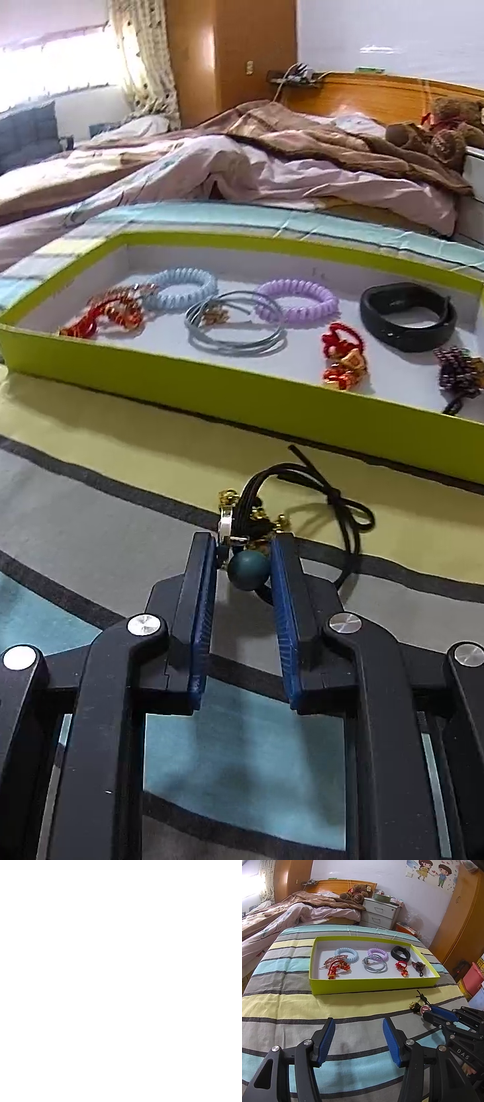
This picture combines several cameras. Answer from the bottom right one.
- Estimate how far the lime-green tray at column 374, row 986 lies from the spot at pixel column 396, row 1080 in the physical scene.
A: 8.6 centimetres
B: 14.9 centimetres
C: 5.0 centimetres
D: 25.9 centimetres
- B: 14.9 centimetres
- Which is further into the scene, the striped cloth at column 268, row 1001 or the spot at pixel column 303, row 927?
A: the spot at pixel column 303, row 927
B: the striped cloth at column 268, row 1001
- A: the spot at pixel column 303, row 927
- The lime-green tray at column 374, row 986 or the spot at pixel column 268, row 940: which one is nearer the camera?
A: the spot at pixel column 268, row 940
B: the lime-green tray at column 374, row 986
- B: the lime-green tray at column 374, row 986
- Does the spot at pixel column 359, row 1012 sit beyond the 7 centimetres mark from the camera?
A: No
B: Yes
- B: Yes
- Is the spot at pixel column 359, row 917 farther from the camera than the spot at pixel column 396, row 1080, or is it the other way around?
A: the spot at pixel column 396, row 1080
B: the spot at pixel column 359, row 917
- B: the spot at pixel column 359, row 917
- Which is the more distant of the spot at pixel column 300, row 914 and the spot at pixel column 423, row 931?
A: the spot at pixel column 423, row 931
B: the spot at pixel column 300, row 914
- A: the spot at pixel column 423, row 931
